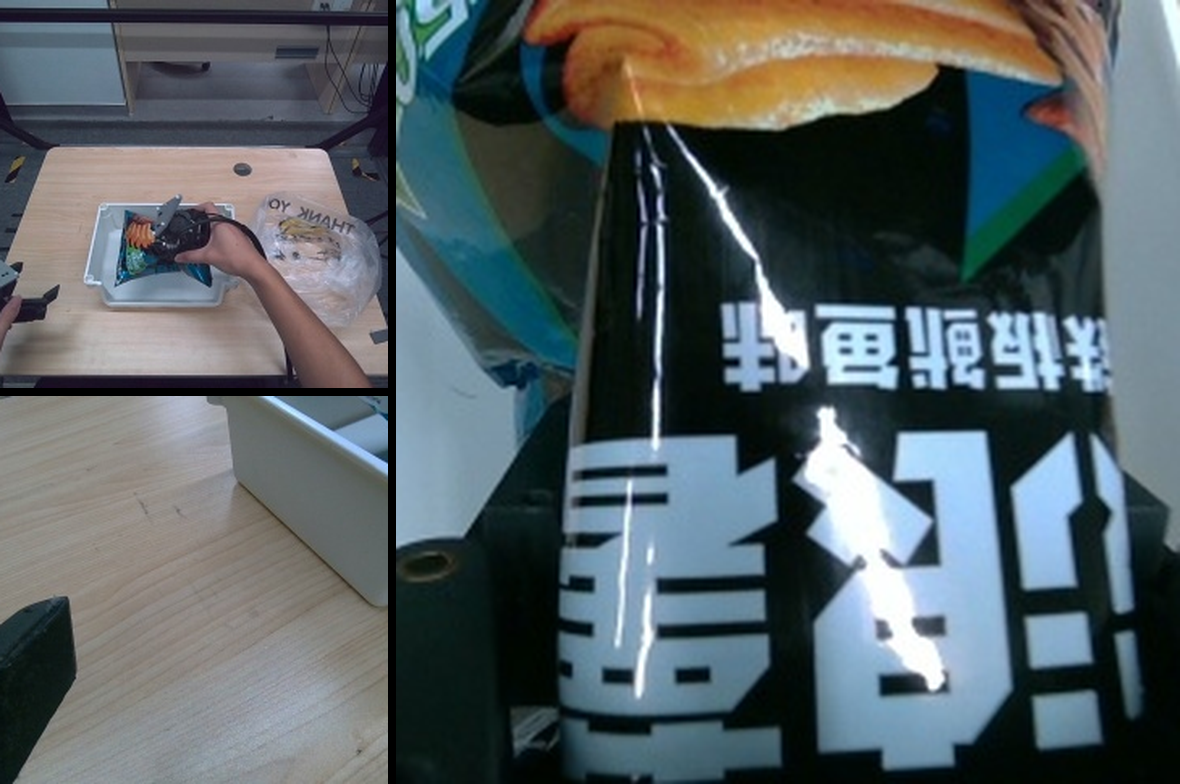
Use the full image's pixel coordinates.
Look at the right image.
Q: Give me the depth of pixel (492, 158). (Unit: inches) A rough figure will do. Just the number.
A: 3
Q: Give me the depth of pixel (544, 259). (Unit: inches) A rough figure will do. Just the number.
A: 3
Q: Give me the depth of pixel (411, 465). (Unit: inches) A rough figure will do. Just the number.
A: 7
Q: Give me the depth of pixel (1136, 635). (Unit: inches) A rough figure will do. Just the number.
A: 3
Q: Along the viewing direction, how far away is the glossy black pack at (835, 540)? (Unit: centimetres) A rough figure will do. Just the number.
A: 6
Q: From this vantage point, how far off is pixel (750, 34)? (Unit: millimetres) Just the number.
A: 61
